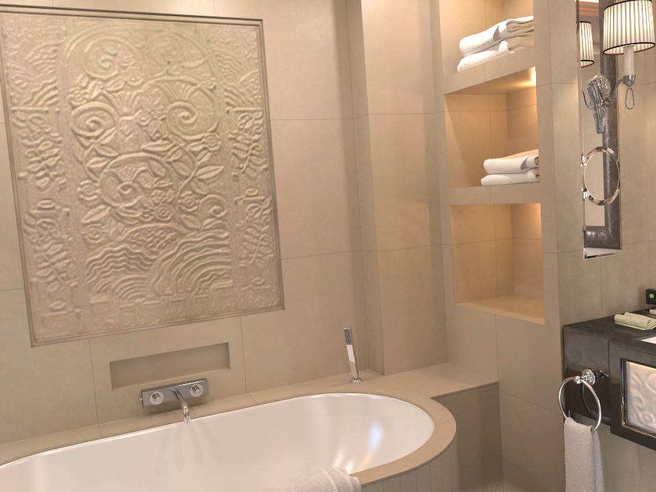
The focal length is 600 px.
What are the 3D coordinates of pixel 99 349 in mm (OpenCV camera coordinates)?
(-946, 427, 2507)

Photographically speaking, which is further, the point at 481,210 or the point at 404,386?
the point at 481,210

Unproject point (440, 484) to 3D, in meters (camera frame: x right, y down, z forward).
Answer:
(0.38, 0.80, 2.02)

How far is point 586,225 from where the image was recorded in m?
2.35

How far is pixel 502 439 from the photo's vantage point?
2.71 meters

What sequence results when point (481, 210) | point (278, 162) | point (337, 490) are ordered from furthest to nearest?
1. point (481, 210)
2. point (278, 162)
3. point (337, 490)

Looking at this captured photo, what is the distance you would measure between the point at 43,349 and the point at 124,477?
0.60 m

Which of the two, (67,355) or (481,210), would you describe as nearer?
(67,355)

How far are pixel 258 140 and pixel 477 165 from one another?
107cm

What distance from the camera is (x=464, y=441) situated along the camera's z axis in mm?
2637

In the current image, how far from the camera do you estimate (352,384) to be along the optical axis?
280 cm

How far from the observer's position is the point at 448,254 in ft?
9.70

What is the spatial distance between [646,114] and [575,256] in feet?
2.22

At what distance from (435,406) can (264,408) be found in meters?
0.75

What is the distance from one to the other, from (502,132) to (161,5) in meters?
1.70

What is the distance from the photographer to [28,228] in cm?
241

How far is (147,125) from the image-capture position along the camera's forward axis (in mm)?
2568

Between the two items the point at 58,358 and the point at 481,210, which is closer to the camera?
the point at 58,358

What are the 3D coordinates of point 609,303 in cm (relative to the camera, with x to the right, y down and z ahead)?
(114, 23, 243)

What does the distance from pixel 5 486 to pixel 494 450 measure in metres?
1.98

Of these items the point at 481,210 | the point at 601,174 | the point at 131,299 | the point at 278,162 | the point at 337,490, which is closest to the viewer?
the point at 337,490

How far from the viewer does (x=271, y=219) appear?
281 centimetres

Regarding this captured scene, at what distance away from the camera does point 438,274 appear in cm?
300
